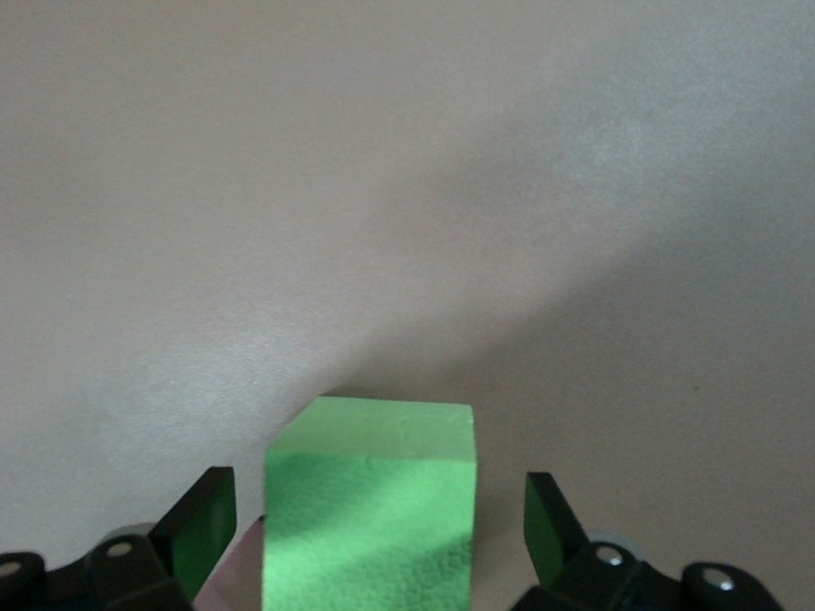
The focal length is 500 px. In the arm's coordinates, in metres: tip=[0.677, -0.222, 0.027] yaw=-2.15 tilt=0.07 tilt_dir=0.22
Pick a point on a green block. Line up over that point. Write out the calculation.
Green block: at (371, 503)
Going straight down, the gripper lands at: (380, 497)
Gap right in the picture ≈ 0.001 m
Gap up in the picture ≈ 0.011 m
Picture right, in the arm's axes = (cos(yaw), sin(yaw)) = (cos(-2.15), sin(-2.15)) = (-0.547, -0.837)
Picture up, in the arm's axes = (-sin(yaw), cos(yaw)) = (0.837, -0.547)
Move = gap right * picture right + gap up * picture up = 0.001 * (-0.547, -0.837) + 0.011 * (0.837, -0.547) = (0.009, -0.007) m
Goal = tip + move = (0.677, -0.222) + (0.009, -0.007) = (0.686, -0.229) m
Distance to move = sqrt(0.009^2 + (-0.007)^2) = 0.011 m
Lined up before the move (within 0.02 m)? 0.011 < 0.02, so yes
